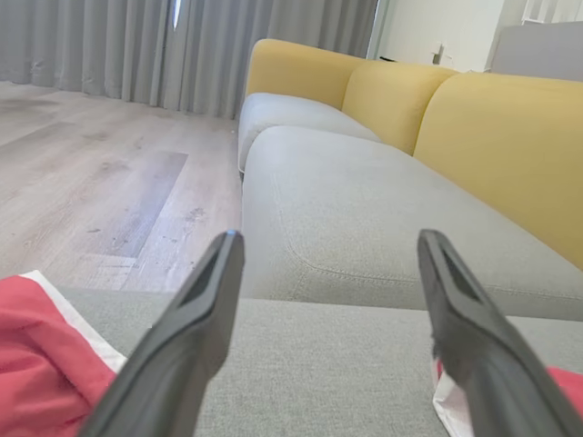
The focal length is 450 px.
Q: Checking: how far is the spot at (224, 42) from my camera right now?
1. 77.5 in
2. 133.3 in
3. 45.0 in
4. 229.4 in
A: 2.
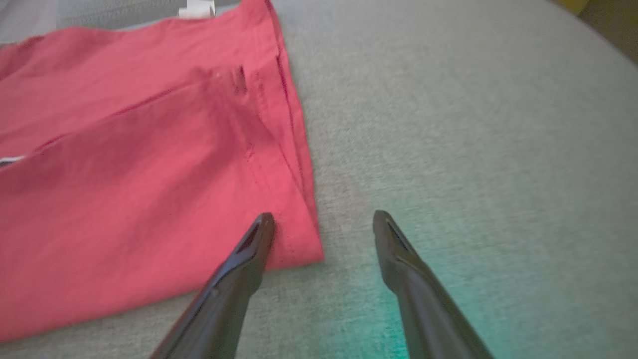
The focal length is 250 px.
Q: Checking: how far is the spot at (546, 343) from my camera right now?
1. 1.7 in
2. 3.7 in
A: 2.
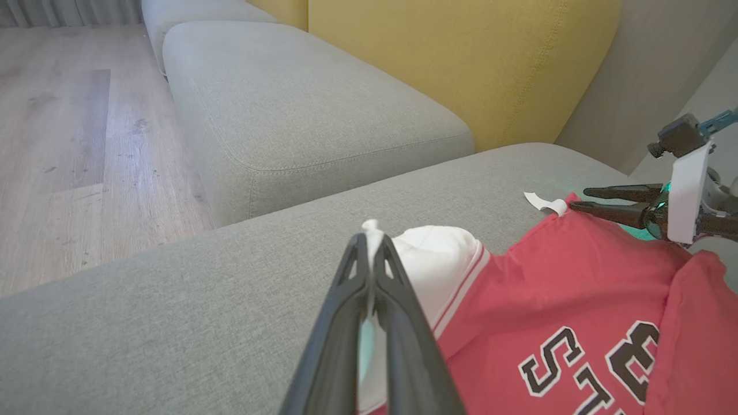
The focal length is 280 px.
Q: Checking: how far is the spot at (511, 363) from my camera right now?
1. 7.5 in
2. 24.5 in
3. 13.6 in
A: 1.
